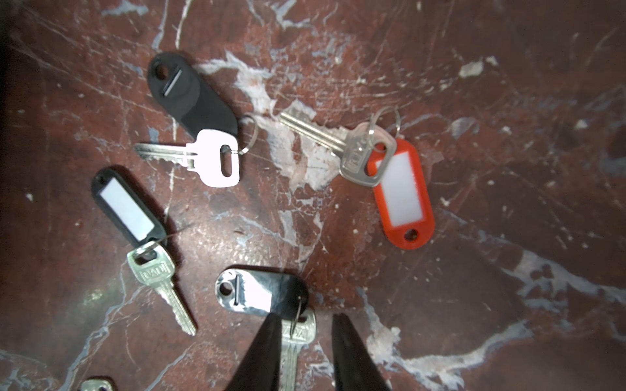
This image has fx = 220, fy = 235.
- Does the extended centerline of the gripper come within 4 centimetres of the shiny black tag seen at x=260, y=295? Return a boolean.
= True
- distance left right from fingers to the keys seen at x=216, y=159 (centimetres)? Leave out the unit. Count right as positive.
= -4.3
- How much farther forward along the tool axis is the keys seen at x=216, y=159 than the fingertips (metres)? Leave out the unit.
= 0.038
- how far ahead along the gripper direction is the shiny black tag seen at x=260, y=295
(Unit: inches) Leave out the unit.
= 0.7
